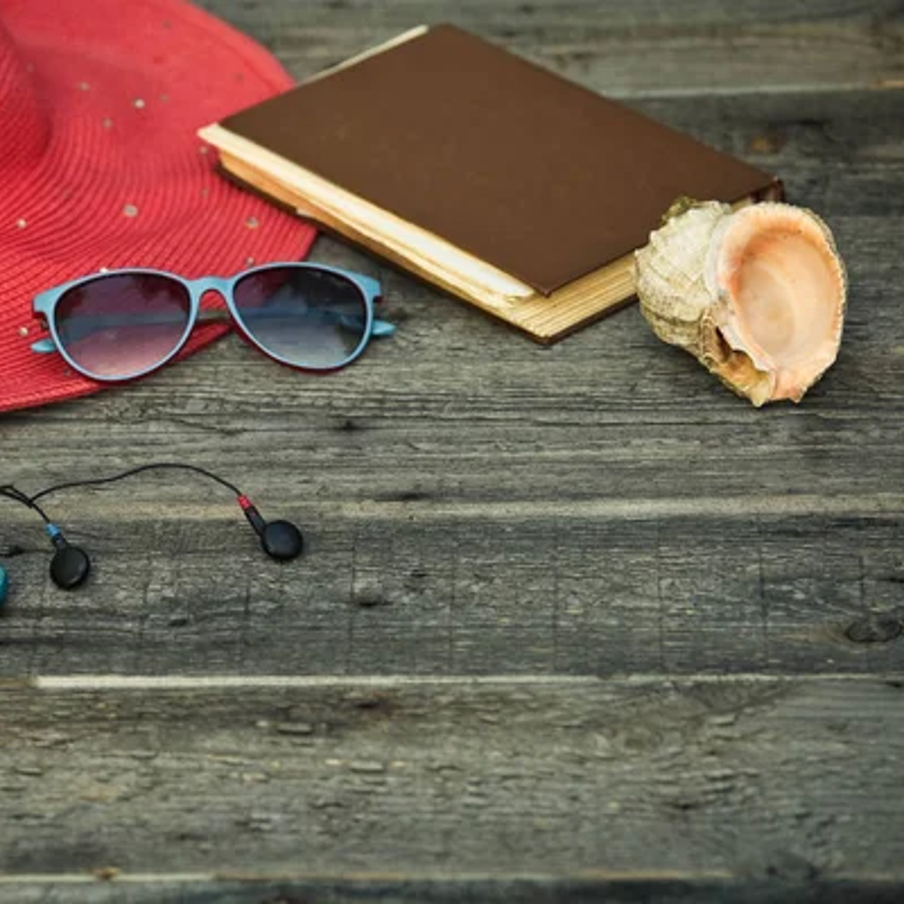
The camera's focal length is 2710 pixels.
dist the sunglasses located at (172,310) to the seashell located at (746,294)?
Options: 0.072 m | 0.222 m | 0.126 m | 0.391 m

0.222 m

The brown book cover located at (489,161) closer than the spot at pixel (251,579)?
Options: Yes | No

No

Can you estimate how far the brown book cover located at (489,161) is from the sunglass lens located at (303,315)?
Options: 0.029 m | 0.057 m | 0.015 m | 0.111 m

0.111 m

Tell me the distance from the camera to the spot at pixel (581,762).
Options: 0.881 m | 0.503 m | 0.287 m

0.881 m

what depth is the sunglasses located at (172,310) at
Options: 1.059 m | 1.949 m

1.059 m

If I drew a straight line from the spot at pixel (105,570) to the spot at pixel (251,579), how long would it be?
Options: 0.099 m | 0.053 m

0.053 m

